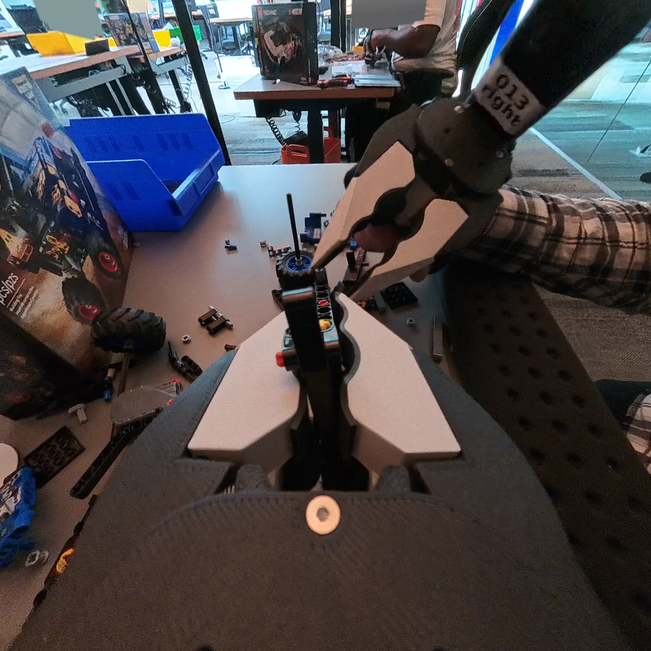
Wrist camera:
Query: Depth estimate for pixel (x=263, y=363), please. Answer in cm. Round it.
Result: around 9 cm
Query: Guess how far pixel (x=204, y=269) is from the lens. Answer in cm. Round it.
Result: around 35 cm
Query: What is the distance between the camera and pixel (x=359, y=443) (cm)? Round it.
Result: around 7 cm
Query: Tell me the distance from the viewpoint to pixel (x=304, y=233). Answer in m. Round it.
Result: around 0.37 m
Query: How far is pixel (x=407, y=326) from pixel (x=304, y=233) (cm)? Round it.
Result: around 19 cm
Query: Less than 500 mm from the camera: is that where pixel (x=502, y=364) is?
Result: yes
